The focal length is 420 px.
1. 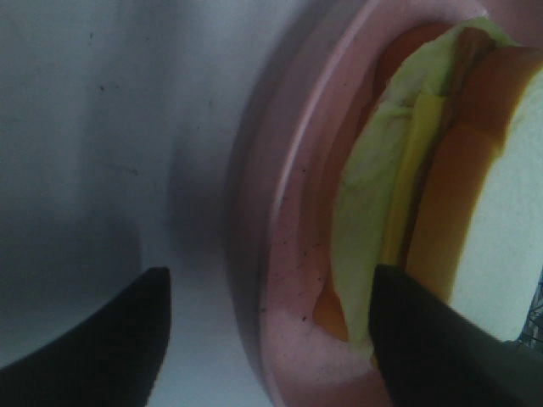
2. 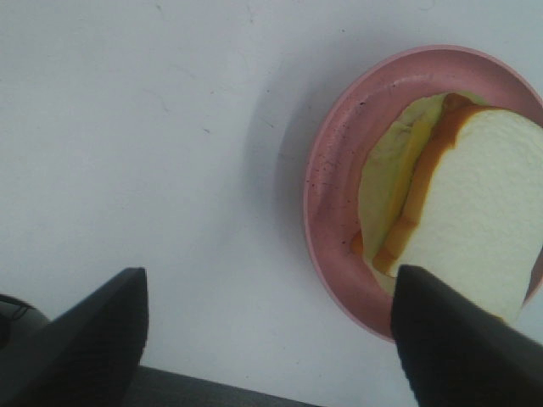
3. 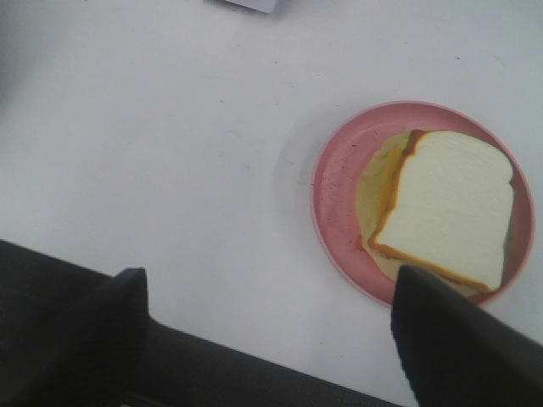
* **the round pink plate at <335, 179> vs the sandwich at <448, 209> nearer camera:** sandwich
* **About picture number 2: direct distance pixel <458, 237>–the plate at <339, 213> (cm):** 8.0
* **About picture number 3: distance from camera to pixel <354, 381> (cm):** 36.6
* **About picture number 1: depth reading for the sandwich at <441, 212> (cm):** 14.8
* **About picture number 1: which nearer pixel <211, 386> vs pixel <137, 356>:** pixel <137, 356>
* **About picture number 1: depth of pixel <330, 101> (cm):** 15.3
